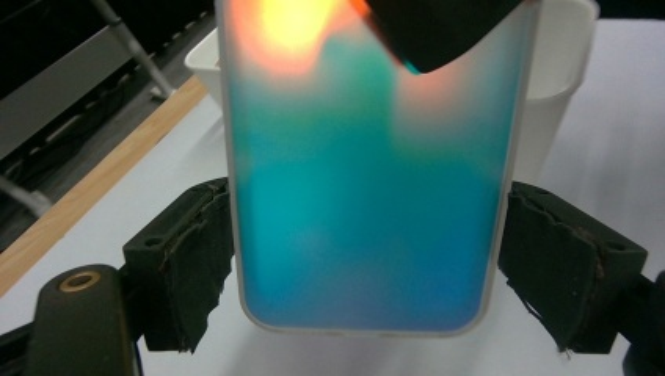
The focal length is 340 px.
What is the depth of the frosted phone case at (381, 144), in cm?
8.2
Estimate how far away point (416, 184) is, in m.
0.078
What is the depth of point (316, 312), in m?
0.089
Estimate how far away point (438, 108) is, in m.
0.071
